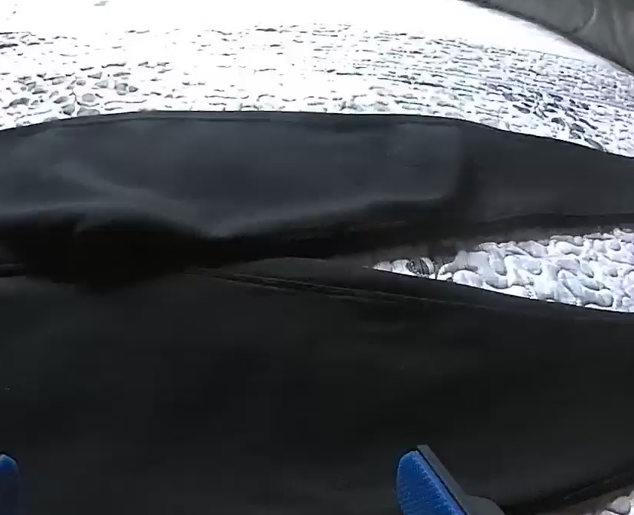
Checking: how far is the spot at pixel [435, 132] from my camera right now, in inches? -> 17.7 inches
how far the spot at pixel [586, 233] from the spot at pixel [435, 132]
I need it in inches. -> 7.1 inches
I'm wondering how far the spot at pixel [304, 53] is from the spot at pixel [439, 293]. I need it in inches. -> 15.7 inches
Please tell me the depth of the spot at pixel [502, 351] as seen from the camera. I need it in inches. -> 12.2 inches
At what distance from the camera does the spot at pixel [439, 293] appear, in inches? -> 12.8 inches
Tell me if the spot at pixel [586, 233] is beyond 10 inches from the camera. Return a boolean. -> true
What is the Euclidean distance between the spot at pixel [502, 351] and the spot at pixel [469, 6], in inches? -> 33.3 inches
